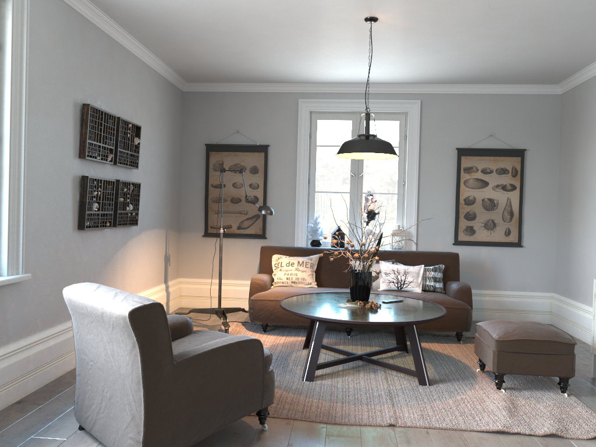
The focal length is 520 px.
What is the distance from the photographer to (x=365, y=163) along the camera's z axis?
20.3 feet

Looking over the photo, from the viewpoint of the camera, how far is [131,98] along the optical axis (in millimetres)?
4824

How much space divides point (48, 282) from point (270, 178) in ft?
10.4

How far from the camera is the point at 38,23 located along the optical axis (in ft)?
11.0

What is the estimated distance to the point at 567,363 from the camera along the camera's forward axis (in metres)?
3.46

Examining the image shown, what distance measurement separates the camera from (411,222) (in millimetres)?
6093

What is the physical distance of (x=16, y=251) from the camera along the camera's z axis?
3157 mm

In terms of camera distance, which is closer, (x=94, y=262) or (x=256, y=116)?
(x=94, y=262)

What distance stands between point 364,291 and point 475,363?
1.14 meters

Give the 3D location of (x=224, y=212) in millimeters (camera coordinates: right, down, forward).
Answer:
(-888, -97, 6273)

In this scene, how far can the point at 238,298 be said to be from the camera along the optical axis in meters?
6.27

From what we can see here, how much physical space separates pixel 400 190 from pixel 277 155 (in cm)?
153

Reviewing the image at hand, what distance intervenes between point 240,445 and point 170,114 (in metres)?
4.21

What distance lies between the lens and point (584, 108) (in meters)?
5.36

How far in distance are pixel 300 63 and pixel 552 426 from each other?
3933mm

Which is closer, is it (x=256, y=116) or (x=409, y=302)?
(x=409, y=302)

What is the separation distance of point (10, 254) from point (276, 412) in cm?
186

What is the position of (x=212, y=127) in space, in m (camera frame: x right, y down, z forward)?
(-1.04, -1.13, 6.31)

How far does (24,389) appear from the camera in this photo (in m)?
3.25

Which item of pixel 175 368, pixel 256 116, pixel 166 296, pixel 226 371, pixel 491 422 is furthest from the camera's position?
pixel 256 116

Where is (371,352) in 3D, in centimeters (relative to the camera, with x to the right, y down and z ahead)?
(59, 107, 416)

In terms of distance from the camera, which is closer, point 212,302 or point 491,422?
point 491,422

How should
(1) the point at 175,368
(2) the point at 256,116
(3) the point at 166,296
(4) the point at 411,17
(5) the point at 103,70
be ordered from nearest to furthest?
(1) the point at 175,368 < (4) the point at 411,17 < (5) the point at 103,70 < (3) the point at 166,296 < (2) the point at 256,116
